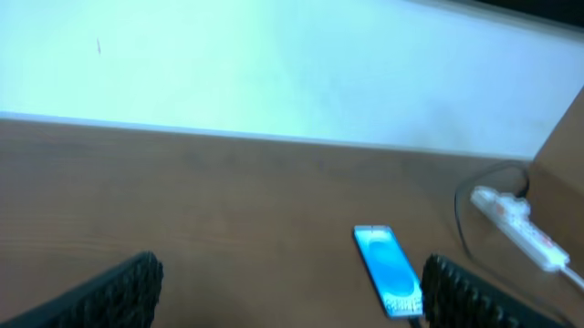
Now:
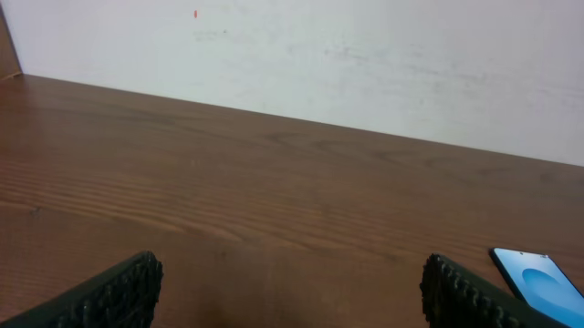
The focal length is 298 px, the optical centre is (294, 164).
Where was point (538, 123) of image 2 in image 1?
[401, 123]
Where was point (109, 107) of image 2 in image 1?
[16, 141]
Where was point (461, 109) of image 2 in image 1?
[344, 117]
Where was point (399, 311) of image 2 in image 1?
[282, 287]
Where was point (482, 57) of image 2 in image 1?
[354, 77]
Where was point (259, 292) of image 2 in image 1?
[179, 292]
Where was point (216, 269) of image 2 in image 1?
hidden
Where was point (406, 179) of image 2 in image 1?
[299, 181]
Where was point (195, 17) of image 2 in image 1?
[98, 48]
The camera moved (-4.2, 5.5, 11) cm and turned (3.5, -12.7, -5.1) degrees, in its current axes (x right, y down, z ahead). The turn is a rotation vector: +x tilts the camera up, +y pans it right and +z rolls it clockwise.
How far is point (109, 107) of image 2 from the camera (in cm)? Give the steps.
Same point in image 1: (16, 141)
Lens distortion: small
Corrected for the turn = (16, 141) rotated by (-3.5, 12.7, 5.1) degrees = (122, 143)
Shift in y = 143 - 107 = 36 px
Pixels from centre = 143 - 164 = -21 px
Depth = (focal length * move down - pixels from centre * move ahead) / shift = (298 * 5.5 - (-21) * 11) / 36 = (1639 - (-231)) / 36 = 1870 / 36 = 51.9 cm
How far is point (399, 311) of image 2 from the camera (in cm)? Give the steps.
Same point in image 1: (282, 287)
Lens distortion: small
Corrected for the turn = (282, 287) rotated by (-3.5, 12.7, 5.1) degrees = (337, 312)
Shift in x = 337 - 399 = -62 px
Pixels from centre = 337 - 294 = 43 px
Depth = (focal length * move right - pixels from centre * move ahead) / shift = (298 * (-4.2) - 43 * 11) / (-62) = (-1251.6 - 473) / (-62) = -1724.6 / (-62) = 27.8 cm
